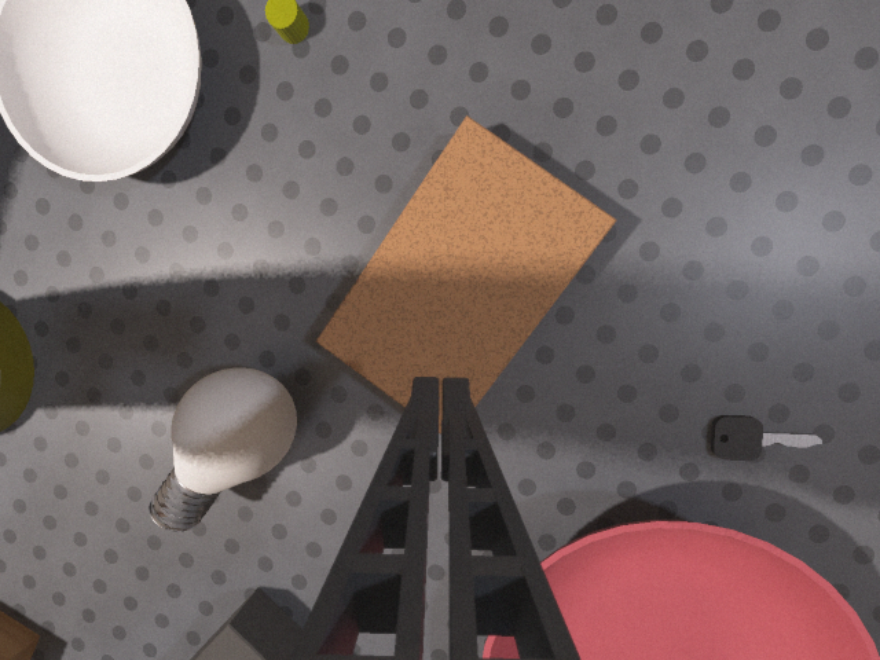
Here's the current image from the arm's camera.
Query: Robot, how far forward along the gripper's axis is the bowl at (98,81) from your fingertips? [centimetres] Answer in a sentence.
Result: Measured along the approach axis, the fingertips are short of the bowl at (98,81) by 15.1 centimetres.
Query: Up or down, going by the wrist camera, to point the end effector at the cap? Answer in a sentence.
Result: For the jaws to point directly at the cap, the camera frame direction is up.
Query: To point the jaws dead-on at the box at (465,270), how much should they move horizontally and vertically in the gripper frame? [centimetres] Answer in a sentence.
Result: For a straight-on approach to the box at (465,270), shift the end effector 1.0 centimetres to the right and 0.9 centimetres up.
